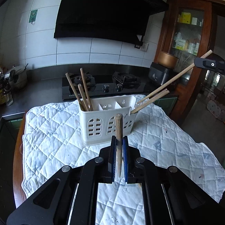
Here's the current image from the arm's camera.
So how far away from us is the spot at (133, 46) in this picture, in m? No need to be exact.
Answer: 1.02 metres.
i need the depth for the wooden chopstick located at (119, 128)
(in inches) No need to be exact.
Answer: 5 inches.
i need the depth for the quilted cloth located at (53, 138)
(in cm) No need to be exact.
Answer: 34 centimetres.
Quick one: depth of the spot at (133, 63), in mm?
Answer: 1172 millimetres.
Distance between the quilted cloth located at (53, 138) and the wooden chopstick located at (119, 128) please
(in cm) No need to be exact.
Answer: 33 centimetres.
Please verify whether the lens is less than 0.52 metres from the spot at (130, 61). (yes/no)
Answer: No.
